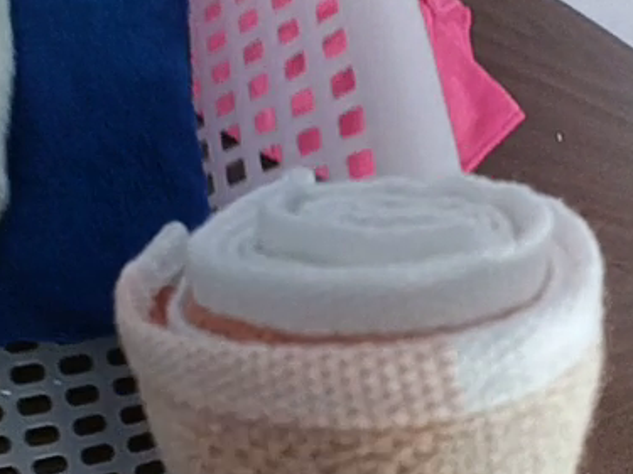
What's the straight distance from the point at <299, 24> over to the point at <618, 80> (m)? around 0.423 m
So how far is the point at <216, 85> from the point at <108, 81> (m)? around 0.042 m
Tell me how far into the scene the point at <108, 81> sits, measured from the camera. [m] around 0.133 m
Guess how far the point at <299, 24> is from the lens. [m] around 0.143 m
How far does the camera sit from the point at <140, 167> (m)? around 0.140 m
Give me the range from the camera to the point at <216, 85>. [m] around 0.168 m
